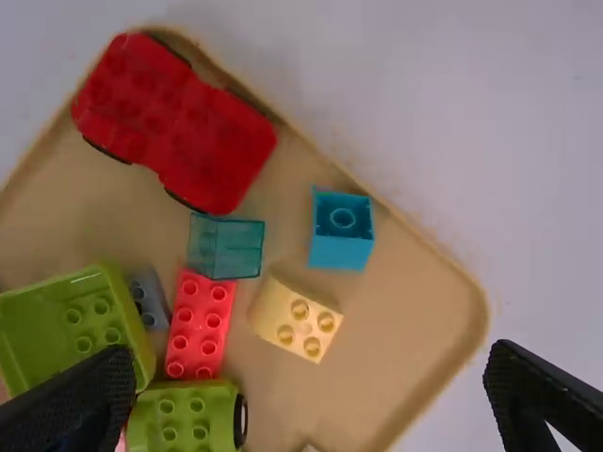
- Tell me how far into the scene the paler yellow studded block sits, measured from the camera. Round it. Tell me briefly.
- Looking through the camera, the paler yellow studded block is about 20 cm away.
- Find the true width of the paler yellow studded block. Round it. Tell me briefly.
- Side to side, the width of the paler yellow studded block is about 3 cm.
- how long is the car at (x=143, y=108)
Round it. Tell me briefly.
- The maximum extent of the car at (x=143, y=108) is roughly 10 cm.
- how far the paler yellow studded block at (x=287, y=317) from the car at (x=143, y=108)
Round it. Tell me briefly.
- The paler yellow studded block at (x=287, y=317) and the car at (x=143, y=108) are 13 cm apart.
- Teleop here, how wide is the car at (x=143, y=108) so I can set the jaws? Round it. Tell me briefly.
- The width of the car at (x=143, y=108) is 5 cm.
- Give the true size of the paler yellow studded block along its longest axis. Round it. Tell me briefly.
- From one end to the other, the paler yellow studded block is roughly 5 cm.
